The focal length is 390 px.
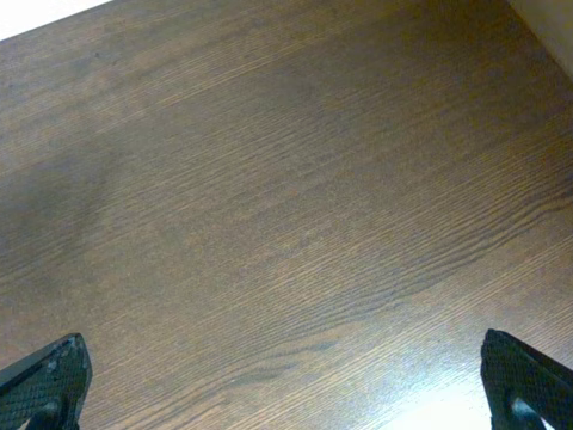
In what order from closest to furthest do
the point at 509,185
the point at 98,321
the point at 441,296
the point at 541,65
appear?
the point at 98,321, the point at 441,296, the point at 509,185, the point at 541,65

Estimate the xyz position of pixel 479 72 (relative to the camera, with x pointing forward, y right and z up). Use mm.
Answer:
(430, 212, 157)

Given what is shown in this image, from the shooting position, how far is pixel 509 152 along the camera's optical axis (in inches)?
15.91

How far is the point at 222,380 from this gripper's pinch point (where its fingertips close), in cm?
25.3

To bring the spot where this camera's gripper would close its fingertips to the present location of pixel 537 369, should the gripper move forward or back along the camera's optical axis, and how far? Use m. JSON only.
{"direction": "back", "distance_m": 0.019}

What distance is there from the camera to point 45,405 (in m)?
0.078

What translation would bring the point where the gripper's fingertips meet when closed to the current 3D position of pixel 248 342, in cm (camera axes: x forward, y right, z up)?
(23.5, -2.9, -7.4)

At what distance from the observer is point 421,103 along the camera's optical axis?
0.412 meters

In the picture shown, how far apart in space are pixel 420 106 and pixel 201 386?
34.5 centimetres

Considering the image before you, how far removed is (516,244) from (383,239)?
0.130m

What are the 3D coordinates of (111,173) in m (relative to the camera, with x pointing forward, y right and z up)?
(0.362, -0.166, 0.039)

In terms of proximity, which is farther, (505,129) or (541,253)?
(505,129)

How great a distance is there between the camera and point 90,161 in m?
0.364

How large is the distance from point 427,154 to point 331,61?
14.3 centimetres

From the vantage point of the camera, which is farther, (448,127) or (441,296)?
(448,127)

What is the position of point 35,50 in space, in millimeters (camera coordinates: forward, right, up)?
(393, -263, 172)

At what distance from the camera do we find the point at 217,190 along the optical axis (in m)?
0.366

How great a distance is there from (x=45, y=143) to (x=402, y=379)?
1.290ft

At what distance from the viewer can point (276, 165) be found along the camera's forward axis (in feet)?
1.241

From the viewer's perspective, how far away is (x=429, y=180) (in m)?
0.387

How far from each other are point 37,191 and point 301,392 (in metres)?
0.298

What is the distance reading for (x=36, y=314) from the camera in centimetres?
32.2

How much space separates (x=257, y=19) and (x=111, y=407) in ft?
1.331

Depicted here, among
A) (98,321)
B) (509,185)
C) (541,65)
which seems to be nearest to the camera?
(98,321)

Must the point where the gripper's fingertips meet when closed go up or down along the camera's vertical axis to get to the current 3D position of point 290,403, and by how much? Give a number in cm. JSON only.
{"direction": "down", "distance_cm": 12.1}

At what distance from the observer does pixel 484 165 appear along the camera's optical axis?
397mm
